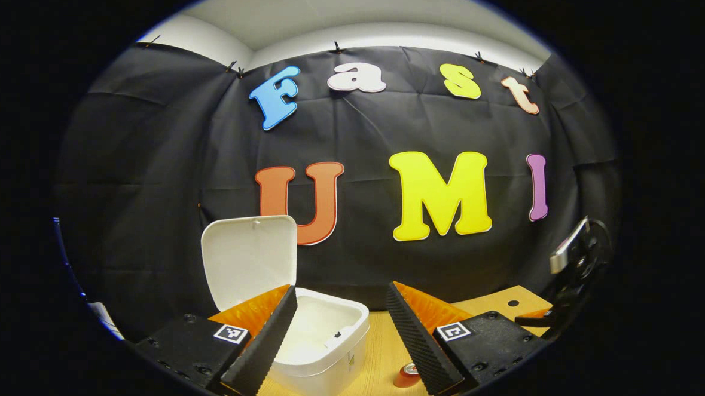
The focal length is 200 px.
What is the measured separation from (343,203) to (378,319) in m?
0.48

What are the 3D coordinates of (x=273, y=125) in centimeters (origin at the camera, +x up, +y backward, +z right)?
(31.4, -63.1, -29.4)

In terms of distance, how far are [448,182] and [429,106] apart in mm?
336

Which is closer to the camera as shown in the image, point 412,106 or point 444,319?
point 444,319

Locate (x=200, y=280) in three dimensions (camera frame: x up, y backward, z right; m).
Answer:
(-0.347, -0.481, -0.574)

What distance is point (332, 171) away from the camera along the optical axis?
590 mm

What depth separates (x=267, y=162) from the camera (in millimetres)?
613

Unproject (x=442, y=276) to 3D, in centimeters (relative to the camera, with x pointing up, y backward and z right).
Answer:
(-28.4, -52.3, 29.5)

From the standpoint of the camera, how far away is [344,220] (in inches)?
22.24

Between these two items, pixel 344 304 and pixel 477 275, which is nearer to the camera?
pixel 344 304

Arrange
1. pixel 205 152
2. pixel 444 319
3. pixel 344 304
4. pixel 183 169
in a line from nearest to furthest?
pixel 444 319, pixel 344 304, pixel 183 169, pixel 205 152

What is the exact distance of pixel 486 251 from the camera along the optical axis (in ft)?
1.68

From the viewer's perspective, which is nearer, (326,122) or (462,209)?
(462,209)

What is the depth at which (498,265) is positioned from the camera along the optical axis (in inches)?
20.02

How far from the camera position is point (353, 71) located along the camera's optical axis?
639 millimetres

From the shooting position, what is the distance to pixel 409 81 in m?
0.61

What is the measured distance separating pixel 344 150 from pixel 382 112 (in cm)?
21.4

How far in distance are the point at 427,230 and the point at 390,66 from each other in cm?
76.8

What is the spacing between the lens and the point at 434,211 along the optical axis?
0.54 m

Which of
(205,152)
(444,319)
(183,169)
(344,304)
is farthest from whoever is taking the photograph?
(205,152)

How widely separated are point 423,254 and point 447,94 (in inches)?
27.36

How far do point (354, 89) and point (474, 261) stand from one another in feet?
2.71

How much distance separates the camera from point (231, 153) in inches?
24.32
